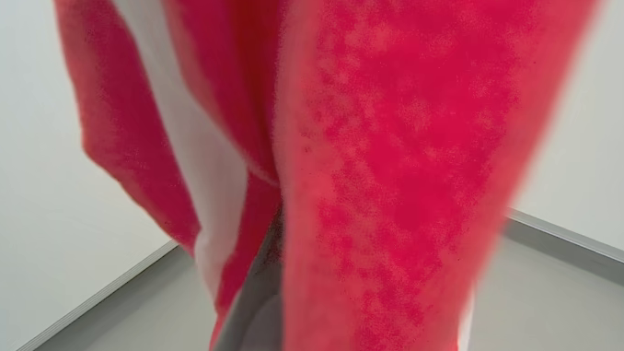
Prompt: is the camera less than 290 mm away from the surface at (132,325)
[A] No
[B] Yes
Response: [A] No

Prompt: From this vantage point, how far off is the surface at (572,286)?
[A] 462 mm
[B] 686 mm
[C] 1017 mm
Response: [B] 686 mm

Prompt: What's the depth to the surface at (25,183)?
[A] 508 mm
[B] 807 mm
Response: [A] 508 mm

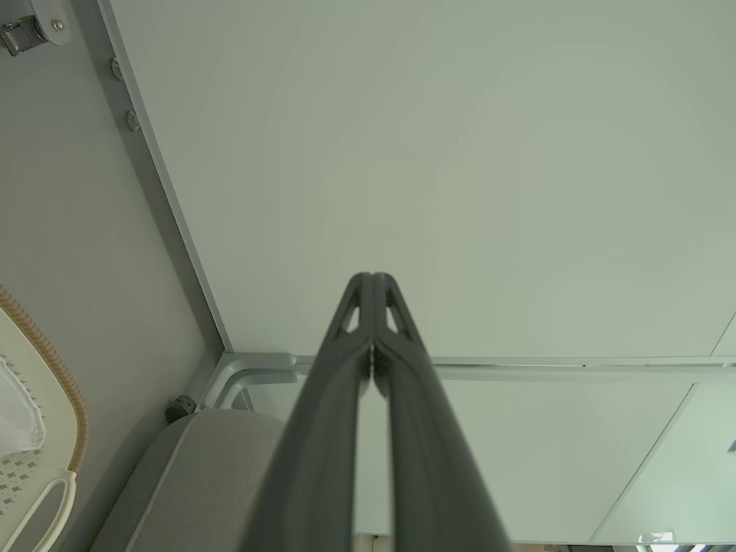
Prompt: is the camera less than 2000 mm away from the surface at (671,287)
[A] Yes
[B] No
Response: [A] Yes

Prompt: From this vantage point, how far off is the surface at (204,483)?
[A] 601 mm
[B] 3162 mm
[C] 1818 mm
[D] 1045 mm
Response: [A] 601 mm

Prompt: What's the depth to the surface at (279,367)?
[A] 944 mm
[B] 660 mm
Response: [A] 944 mm

